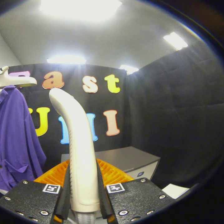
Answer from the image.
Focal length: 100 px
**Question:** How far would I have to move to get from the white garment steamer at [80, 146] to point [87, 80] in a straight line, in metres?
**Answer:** Just about 1.057 metres.

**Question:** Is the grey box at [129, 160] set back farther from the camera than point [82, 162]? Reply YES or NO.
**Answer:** YES

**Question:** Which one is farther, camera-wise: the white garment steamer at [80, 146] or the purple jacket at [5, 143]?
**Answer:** It would be the purple jacket.

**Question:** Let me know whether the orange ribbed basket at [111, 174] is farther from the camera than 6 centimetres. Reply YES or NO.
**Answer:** YES

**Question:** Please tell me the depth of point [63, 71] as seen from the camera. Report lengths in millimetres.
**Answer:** It's 928 millimetres away.

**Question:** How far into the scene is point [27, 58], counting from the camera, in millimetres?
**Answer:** Approximately 1876 millimetres.

